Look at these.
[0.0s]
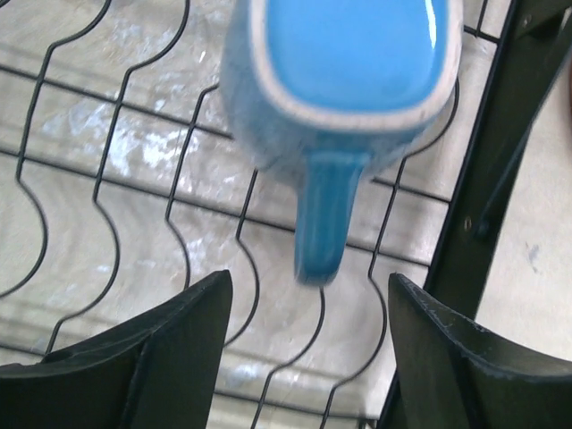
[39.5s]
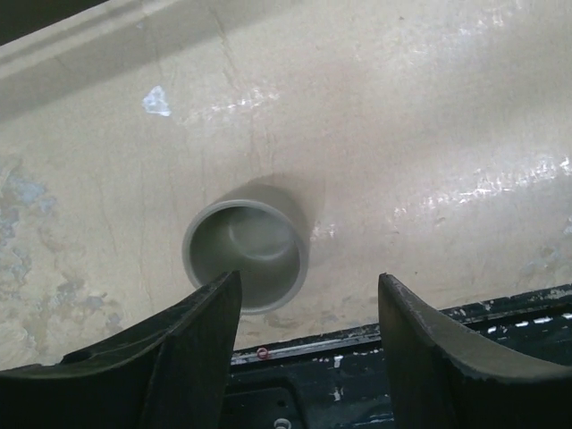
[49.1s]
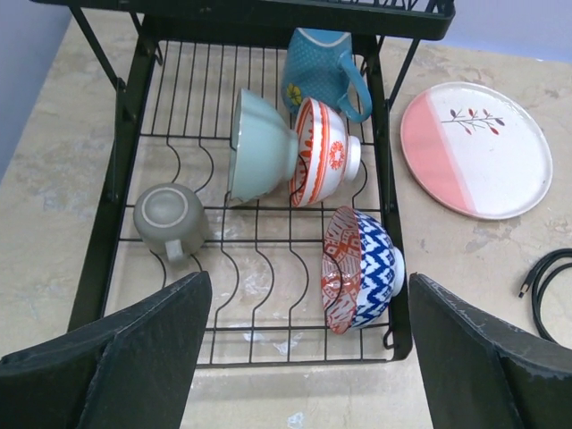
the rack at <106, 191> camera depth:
38.1cm
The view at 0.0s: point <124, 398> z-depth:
7.3cm
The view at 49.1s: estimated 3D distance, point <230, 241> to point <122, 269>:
11.0cm
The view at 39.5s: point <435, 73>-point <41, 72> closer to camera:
point <435, 73>
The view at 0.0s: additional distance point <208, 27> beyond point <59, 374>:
15.6cm
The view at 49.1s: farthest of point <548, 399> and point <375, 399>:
point <375, 399>
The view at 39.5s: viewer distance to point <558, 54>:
19.6cm
